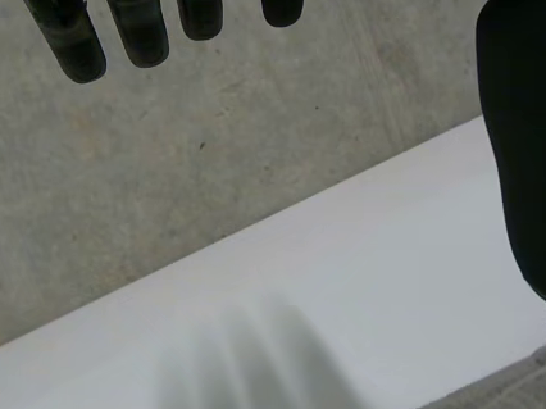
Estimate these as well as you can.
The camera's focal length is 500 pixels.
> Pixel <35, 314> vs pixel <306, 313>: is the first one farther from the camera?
Yes
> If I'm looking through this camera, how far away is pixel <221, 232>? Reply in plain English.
Looking through the camera, pixel <221, 232> is about 55 cm away.
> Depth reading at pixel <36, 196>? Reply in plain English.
Measured from the camera, pixel <36, 196> is 50 cm away.
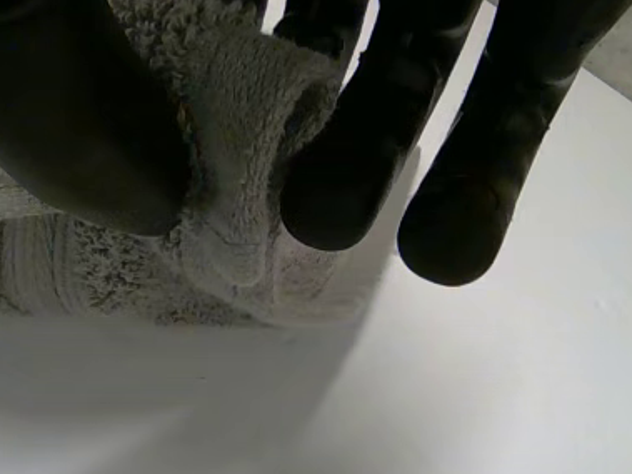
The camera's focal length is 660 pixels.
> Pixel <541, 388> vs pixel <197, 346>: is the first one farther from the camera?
Yes
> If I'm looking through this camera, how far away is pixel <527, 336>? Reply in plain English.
Looking through the camera, pixel <527, 336> is about 32 cm away.
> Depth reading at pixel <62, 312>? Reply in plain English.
Measured from the camera, pixel <62, 312> is 21 cm away.
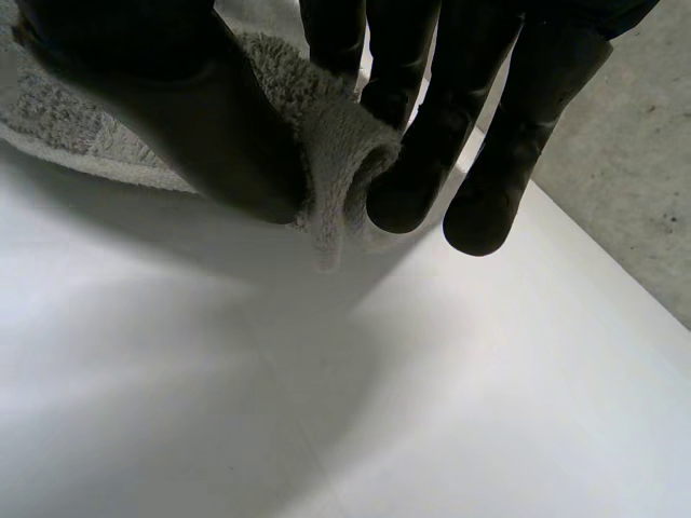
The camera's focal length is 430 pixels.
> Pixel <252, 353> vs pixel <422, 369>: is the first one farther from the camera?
No
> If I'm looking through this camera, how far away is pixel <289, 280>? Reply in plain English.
Looking through the camera, pixel <289, 280> is about 18 cm away.
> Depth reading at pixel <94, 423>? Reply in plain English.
Measured from the camera, pixel <94, 423> is 11 cm away.
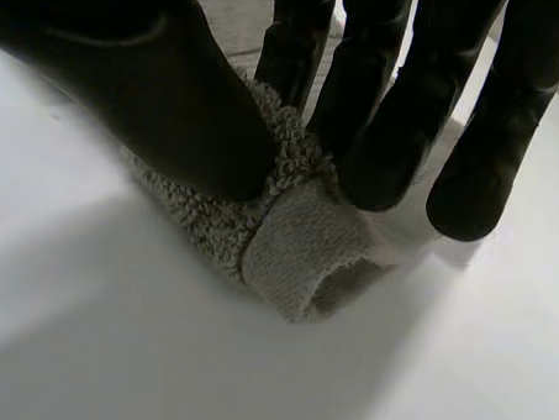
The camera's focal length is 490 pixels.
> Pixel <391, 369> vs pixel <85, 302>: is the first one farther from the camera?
Yes
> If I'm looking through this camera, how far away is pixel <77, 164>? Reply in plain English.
Looking through the camera, pixel <77, 164> is about 13 cm away.
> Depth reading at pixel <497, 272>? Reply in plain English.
Measured from the camera, pixel <497, 272> is 20 cm away.
